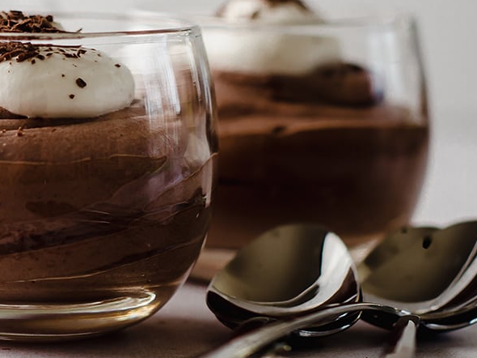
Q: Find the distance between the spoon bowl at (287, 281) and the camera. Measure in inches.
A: about 16.2in
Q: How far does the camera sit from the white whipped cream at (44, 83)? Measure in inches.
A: about 14.5in
